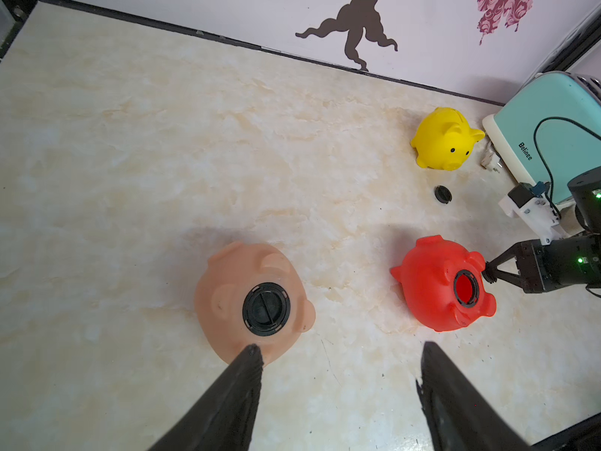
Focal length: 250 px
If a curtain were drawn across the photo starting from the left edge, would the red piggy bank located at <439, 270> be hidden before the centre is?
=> No.
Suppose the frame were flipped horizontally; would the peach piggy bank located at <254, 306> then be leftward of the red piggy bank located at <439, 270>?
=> No.
